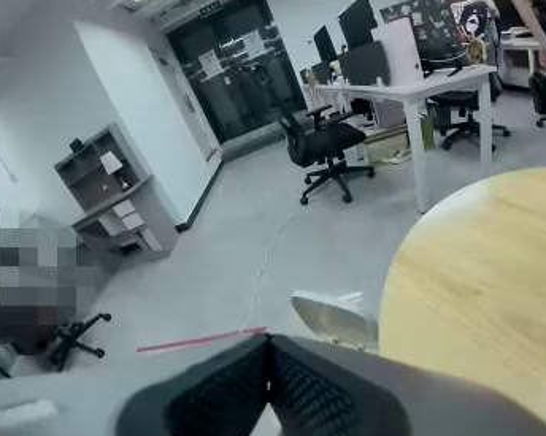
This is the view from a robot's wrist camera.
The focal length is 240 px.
nearer item, the point at column 240, row 99 vs the point at column 167, row 119: the point at column 167, row 119
nearer item, the point at column 342, row 62 vs the point at column 64, row 197: the point at column 342, row 62
nearer item, the point at column 365, row 40 vs the point at column 169, row 53: the point at column 365, row 40
measured depth of the point at column 127, row 275: 214 cm
spatial distance the point at column 64, row 197 to the point at column 127, row 275: 116 cm
the point at column 167, row 119 to the point at column 169, row 53 straight line: 171 cm
